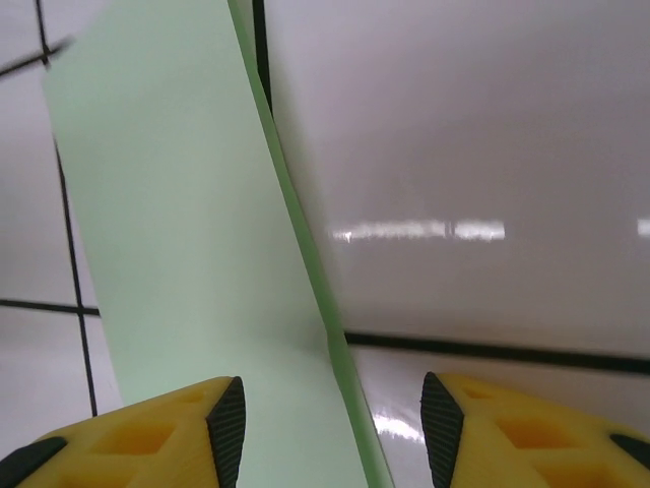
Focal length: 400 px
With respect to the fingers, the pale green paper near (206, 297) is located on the left.
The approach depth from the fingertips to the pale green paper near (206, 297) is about 4.0 centimeters.
